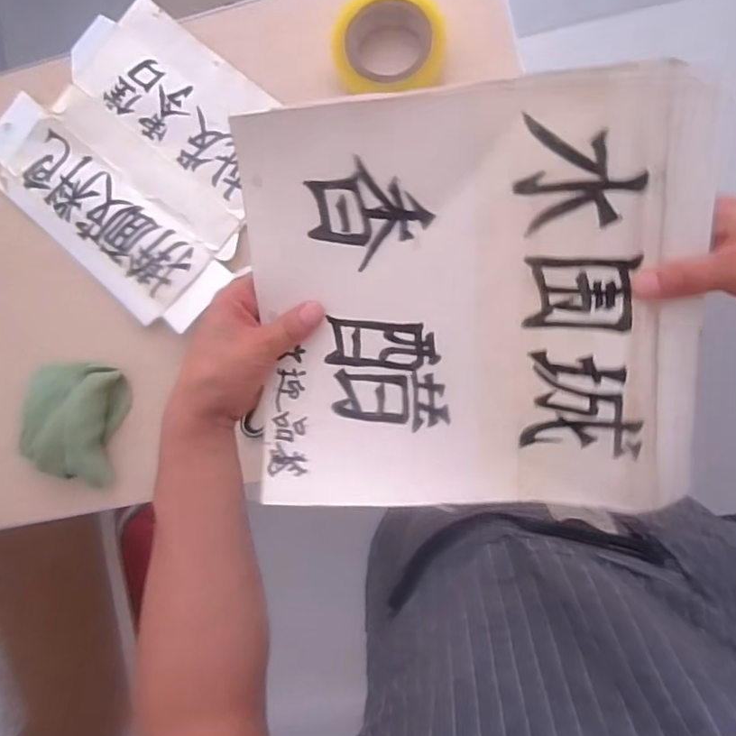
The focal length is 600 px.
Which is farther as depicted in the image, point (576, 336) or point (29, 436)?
point (29, 436)

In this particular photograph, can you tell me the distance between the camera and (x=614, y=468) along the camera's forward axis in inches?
16.16

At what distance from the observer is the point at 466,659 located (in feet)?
1.13

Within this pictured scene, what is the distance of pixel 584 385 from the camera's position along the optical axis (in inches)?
16.00

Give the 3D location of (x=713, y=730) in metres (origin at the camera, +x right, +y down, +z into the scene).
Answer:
(0.143, 0.149, 0.264)

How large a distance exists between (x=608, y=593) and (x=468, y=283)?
201 millimetres

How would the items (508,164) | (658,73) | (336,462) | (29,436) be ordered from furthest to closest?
(29,436)
(336,462)
(508,164)
(658,73)

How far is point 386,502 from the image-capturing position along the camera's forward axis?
17.09 inches

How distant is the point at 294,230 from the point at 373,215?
2.22 inches

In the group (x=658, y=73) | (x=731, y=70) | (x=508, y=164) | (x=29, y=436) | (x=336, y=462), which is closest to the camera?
(x=658, y=73)

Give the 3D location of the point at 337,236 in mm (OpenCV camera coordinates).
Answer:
(-21, -92, 412)

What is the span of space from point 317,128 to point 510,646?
0.33 meters

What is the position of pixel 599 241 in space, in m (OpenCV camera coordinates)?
(0.144, -0.080, 0.377)

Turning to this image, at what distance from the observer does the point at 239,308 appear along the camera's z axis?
424 mm

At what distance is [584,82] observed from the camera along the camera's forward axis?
34.6 centimetres

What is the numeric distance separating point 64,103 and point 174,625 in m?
0.62

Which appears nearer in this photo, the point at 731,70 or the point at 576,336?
the point at 576,336

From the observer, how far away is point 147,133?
68.7 centimetres

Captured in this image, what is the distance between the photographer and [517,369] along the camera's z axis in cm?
41.2

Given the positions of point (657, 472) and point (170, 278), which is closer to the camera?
point (657, 472)

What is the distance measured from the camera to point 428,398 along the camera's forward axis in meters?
0.43

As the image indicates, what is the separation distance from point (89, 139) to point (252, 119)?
42.6 cm

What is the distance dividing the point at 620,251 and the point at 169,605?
1.205 feet
